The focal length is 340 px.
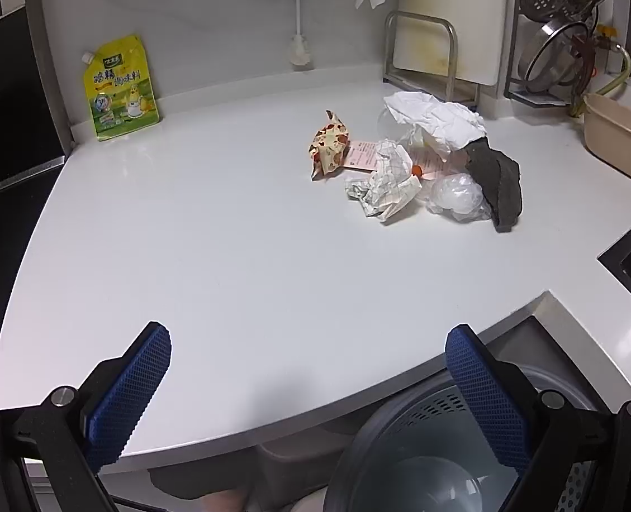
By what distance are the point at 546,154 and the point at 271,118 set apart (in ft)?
1.503

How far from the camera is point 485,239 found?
0.983 ft

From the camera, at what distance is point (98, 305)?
0.248 m

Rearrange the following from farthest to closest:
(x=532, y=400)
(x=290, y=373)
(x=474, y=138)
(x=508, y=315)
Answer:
(x=474, y=138)
(x=508, y=315)
(x=290, y=373)
(x=532, y=400)

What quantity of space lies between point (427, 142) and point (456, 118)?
4.0 cm

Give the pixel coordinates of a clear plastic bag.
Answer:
(457, 197)

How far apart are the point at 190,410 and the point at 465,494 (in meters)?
0.420

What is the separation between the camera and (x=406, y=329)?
0.234 m

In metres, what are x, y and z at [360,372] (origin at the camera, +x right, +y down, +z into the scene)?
(0.029, 0.075, 0.211)

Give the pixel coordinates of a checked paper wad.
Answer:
[387,186]

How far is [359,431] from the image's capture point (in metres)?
0.247

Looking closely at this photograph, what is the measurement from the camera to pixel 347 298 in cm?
25.6

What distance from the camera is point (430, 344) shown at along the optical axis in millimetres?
224

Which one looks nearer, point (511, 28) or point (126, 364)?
point (126, 364)

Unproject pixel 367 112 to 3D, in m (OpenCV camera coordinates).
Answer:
(0.089, -0.240, 0.537)

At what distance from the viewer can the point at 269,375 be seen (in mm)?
211

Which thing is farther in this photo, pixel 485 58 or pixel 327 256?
pixel 485 58

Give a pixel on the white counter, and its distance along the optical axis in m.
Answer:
(225,247), 0.301 m

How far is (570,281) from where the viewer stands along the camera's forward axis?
25.4 cm

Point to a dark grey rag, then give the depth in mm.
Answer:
[496,186], 283 mm

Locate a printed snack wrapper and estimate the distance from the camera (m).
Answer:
(328, 144), 0.378 m

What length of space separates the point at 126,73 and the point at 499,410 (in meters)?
0.667

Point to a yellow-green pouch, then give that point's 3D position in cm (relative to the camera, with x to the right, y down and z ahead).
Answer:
(122, 91), at (-34.7, -28.8, 48.9)
